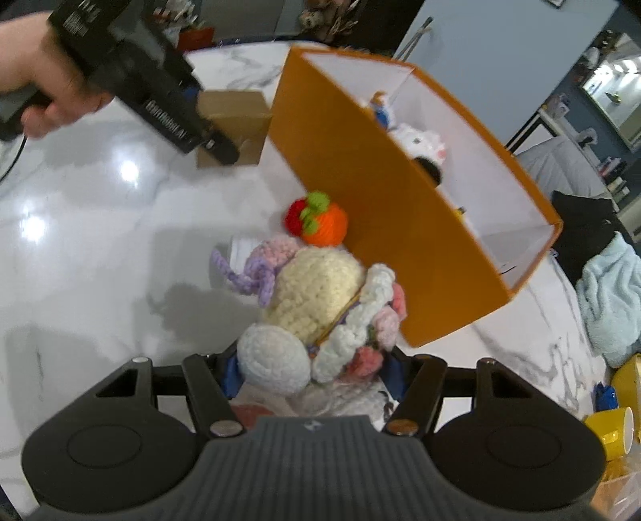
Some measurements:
the spot at (515, 344)–the gold box @ (240, 116) distance (centimetres) = 36.2
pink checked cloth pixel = no pink checked cloth in view
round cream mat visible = false
orange bin (x, y) = (381, 209)
